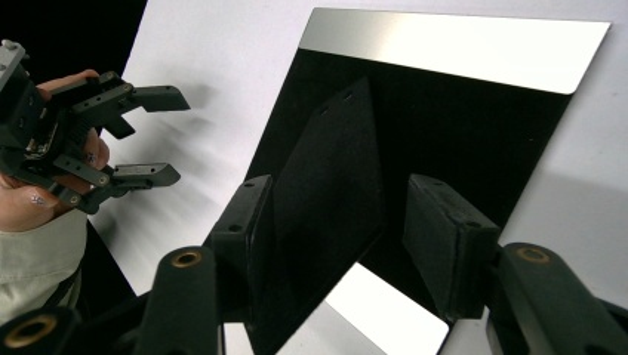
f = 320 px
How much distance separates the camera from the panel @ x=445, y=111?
Its depth is about 6.0 inches.
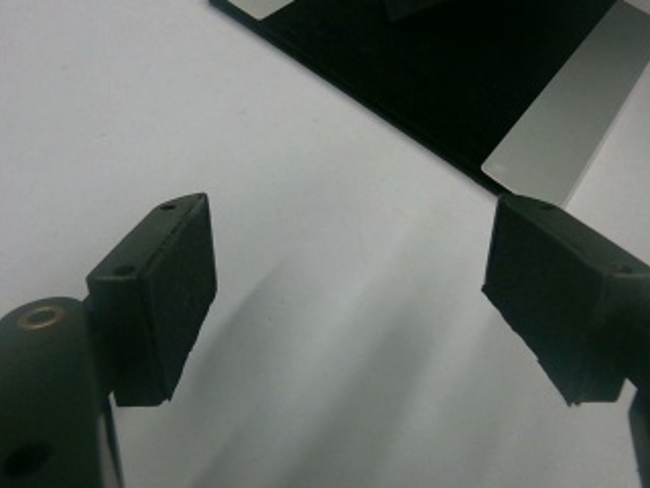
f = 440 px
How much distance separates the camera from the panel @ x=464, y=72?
Its depth is about 7.3 inches.
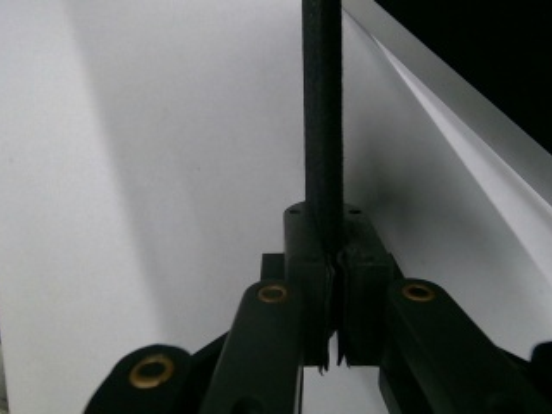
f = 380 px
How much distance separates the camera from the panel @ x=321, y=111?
Its depth is about 3.2 inches.
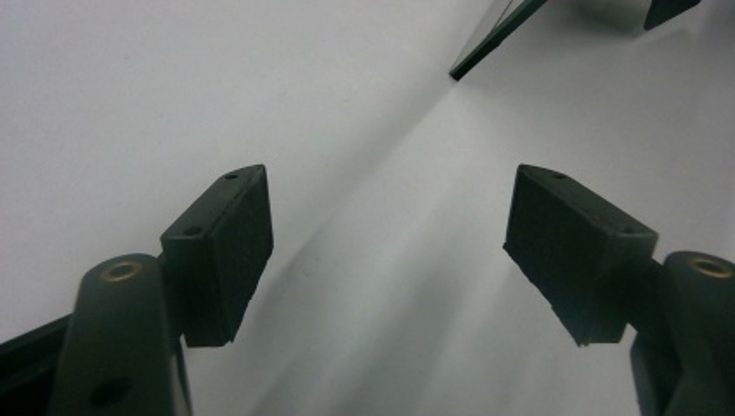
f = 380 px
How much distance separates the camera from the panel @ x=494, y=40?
Its depth is about 7.2 inches.
